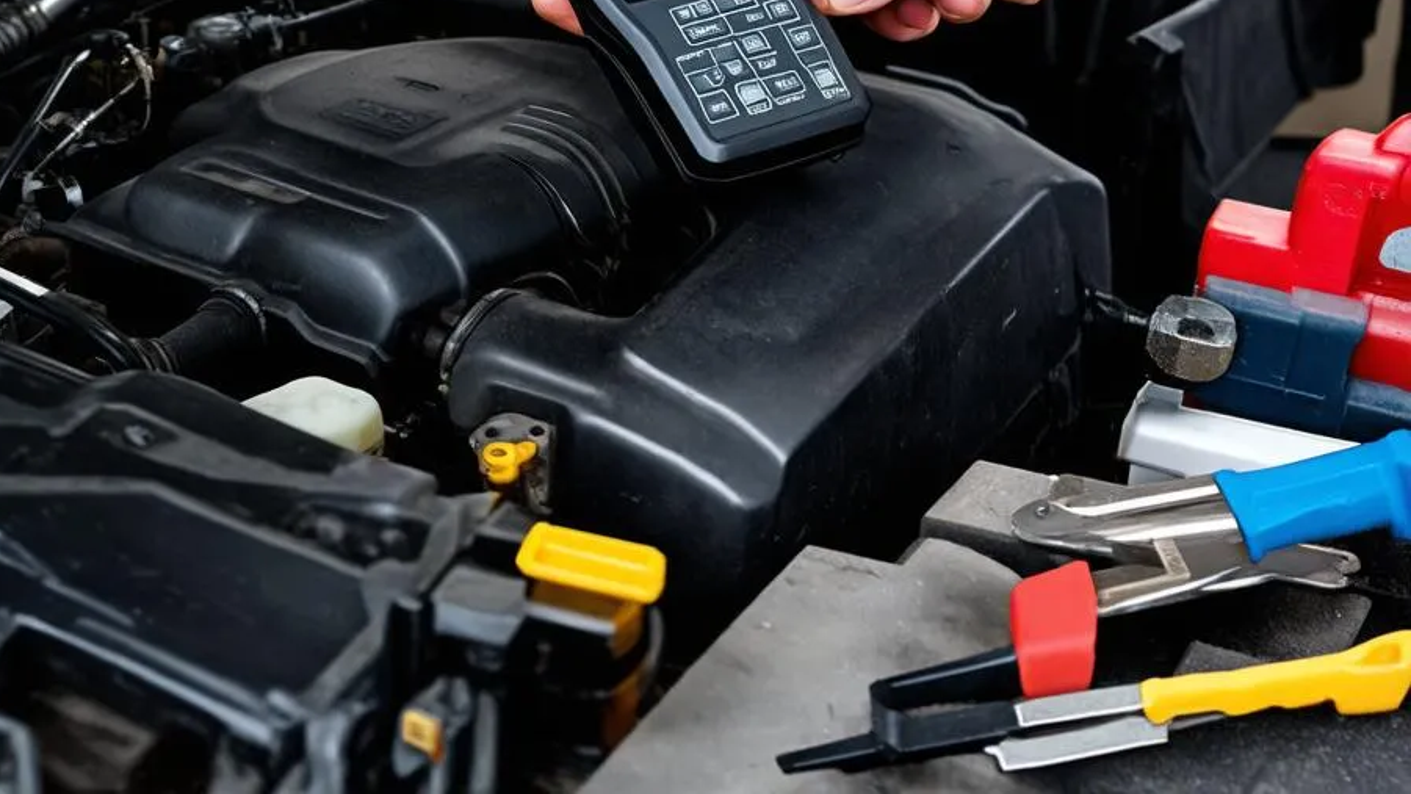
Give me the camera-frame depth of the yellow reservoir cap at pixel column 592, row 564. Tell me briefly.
Somewhere near 1.16 m.
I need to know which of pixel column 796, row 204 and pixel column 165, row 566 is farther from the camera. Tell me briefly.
Pixel column 796, row 204, I'd say.
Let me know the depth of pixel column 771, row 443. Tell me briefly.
Roughly 1.27 m from the viewpoint.
